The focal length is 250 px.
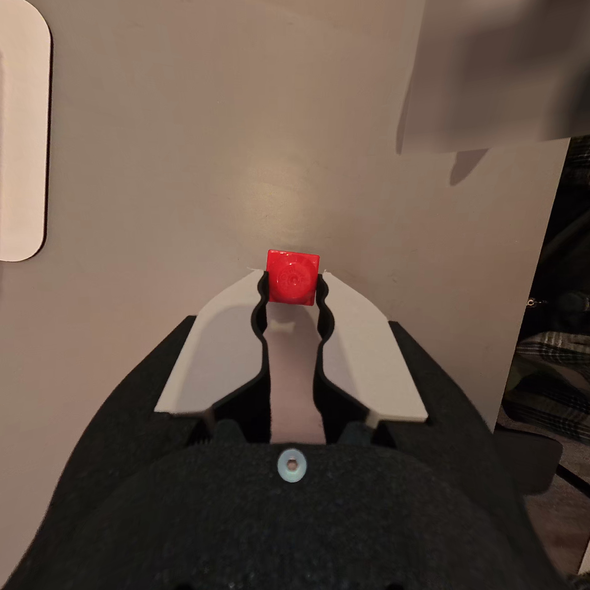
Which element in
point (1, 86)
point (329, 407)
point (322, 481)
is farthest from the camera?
point (1, 86)

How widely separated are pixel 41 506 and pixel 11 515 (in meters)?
0.032

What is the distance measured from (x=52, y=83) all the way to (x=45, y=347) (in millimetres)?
249

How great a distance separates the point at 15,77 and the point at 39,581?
36.2cm

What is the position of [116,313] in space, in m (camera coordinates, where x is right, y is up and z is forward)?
(-0.182, -0.019, 0.252)

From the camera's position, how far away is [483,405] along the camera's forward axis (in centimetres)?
29.6

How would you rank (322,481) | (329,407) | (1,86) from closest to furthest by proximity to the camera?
(322,481) → (329,407) → (1,86)

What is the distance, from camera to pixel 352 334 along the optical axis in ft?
0.286

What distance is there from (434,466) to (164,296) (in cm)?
26.2

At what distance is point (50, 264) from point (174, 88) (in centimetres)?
20.6

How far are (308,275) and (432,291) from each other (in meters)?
0.206

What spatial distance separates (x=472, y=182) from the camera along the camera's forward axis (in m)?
0.264

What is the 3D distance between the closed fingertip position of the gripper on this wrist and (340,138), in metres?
0.188

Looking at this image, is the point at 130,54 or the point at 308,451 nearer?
the point at 308,451

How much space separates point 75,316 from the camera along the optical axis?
0.249 m

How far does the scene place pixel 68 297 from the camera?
0.247 metres

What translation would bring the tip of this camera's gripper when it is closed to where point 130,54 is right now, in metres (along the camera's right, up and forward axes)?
(-0.150, 0.210, 0.083)

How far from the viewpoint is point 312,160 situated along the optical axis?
25.0 centimetres

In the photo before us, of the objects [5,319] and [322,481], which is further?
[5,319]

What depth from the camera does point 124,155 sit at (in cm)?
23.6

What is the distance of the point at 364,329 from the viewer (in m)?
0.090

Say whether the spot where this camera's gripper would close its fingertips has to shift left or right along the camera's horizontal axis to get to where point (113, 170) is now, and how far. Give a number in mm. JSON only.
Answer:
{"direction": "left", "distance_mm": 173}

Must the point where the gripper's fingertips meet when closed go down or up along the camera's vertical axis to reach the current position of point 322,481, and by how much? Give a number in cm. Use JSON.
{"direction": "down", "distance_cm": 4.5}

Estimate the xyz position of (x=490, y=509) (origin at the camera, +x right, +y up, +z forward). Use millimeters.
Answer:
(37, -41, 47)

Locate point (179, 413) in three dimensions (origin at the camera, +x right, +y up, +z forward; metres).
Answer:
(-0.029, -0.030, 0.062)

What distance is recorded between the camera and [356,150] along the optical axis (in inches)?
9.91
